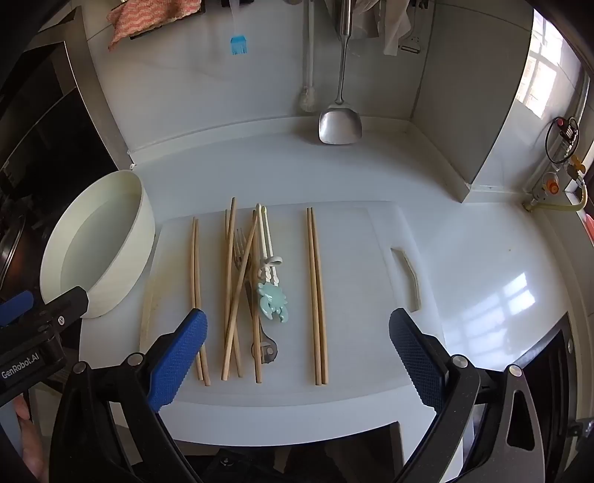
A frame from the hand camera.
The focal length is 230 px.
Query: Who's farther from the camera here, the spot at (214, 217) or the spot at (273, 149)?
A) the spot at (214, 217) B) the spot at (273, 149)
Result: B
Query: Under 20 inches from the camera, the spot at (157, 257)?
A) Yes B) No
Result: A
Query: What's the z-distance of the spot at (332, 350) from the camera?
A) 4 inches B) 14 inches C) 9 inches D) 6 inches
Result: C
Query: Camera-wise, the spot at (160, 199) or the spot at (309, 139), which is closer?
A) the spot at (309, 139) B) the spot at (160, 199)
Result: B
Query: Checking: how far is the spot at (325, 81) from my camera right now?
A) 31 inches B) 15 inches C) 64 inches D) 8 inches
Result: B
